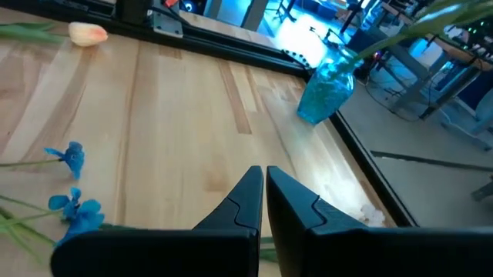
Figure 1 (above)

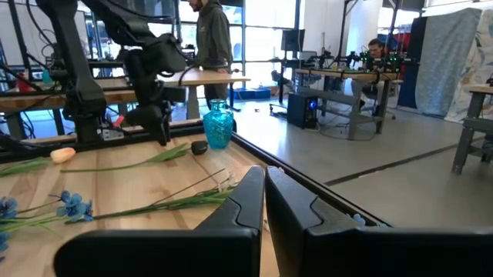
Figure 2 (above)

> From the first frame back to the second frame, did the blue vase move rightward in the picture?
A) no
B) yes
A)
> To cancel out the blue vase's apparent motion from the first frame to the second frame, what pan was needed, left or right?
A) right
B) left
B)
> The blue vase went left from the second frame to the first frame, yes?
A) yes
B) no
B)
